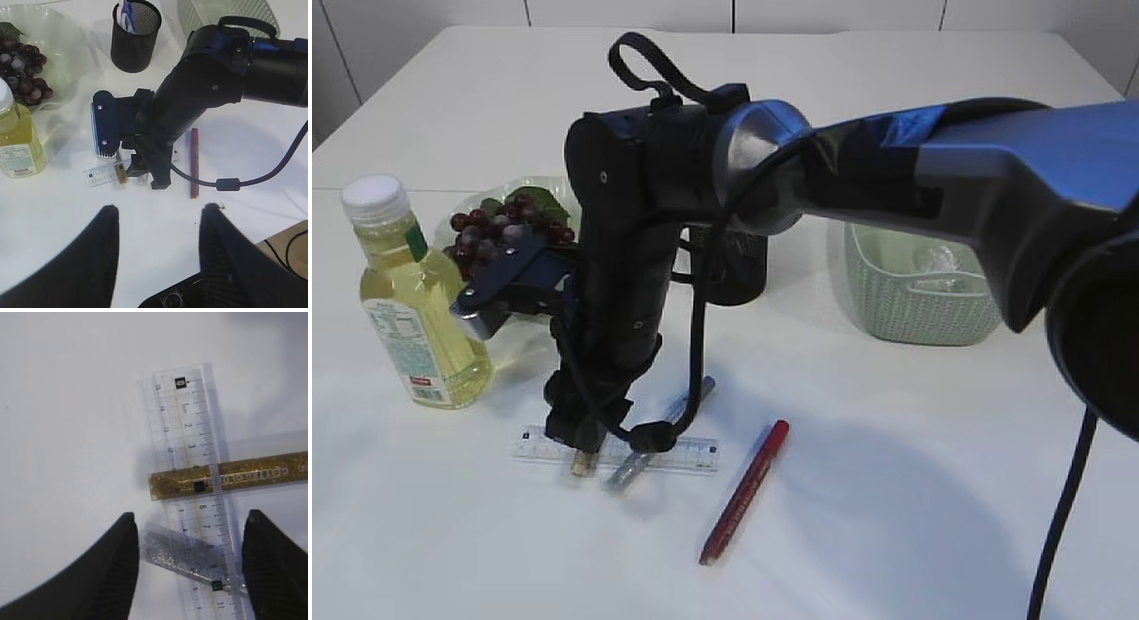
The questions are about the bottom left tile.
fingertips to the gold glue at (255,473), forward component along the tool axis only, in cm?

3 centimetres

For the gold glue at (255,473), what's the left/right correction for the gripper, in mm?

right 33 millimetres

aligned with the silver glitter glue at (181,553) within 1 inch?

no

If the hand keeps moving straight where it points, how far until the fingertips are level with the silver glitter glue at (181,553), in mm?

24 millimetres

